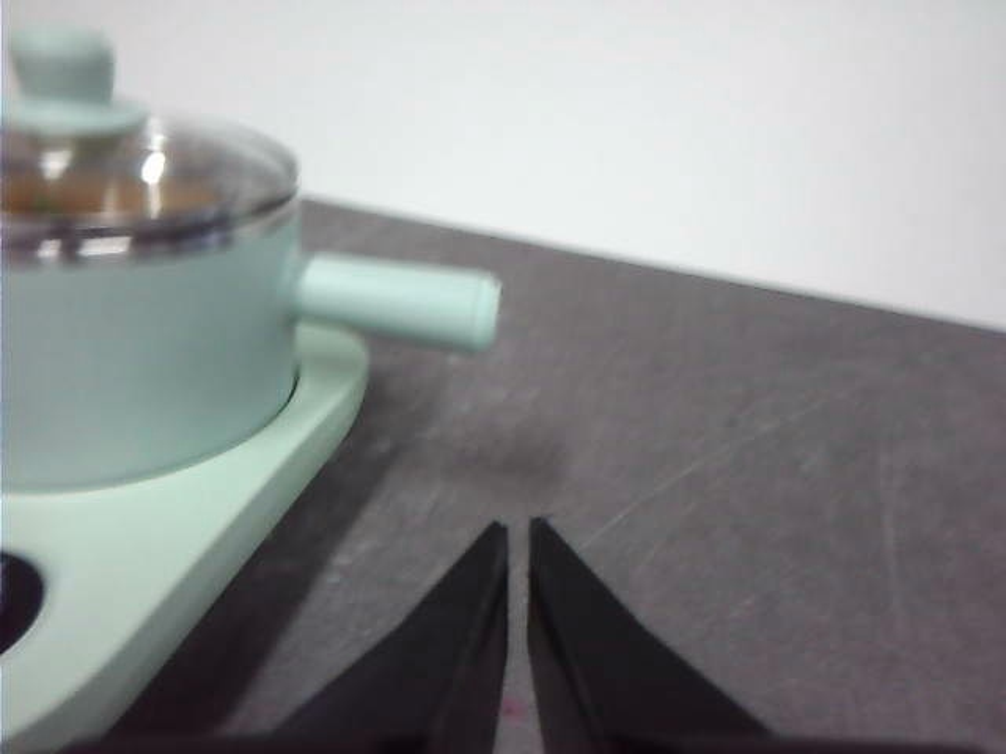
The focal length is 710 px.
- If the steamer and the side handle are sorted by x with reverse=True, which ends up last, the side handle or the steamer?
- The steamer.
- Mirror the photo across its vertical centre line. From the side handle, which way is the steamer now, right or left?
- Right.
